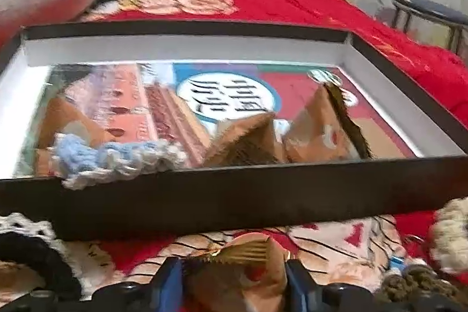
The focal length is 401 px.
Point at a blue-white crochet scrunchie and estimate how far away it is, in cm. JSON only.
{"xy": [114, 161], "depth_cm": 15.4}
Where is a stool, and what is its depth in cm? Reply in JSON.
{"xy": [434, 18], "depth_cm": 108.2}
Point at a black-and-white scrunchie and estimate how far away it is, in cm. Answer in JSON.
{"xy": [7, 265], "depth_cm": 15.3}
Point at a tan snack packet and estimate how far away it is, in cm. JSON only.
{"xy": [238, 297], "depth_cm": 13.4}
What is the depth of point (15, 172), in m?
0.207
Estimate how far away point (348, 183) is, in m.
0.196
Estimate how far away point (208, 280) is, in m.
0.140
